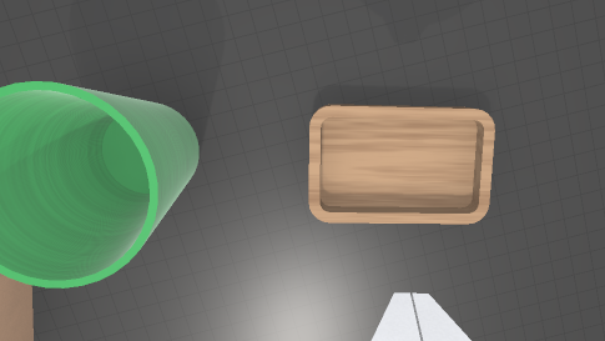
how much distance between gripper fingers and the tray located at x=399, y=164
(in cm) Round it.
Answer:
11cm away.
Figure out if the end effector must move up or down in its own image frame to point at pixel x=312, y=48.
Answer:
In the picture, up.
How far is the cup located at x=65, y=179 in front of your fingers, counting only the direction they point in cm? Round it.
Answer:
Close to 8cm.
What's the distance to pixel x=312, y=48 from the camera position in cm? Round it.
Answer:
Estimated at 22cm.
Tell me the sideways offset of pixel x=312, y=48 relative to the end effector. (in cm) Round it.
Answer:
Maybe 4cm to the left.
